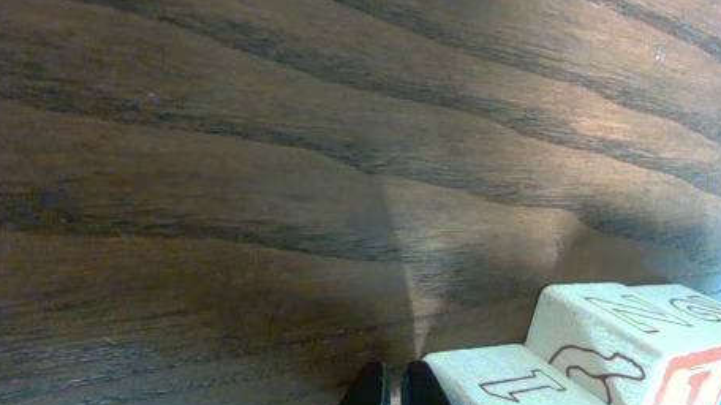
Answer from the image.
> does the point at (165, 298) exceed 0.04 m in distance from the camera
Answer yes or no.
yes
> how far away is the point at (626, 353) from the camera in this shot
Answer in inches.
3.6 in from the camera.
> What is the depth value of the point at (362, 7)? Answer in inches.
Around 2.9 in.
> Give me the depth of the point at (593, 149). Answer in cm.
Estimated at 10.8 cm.
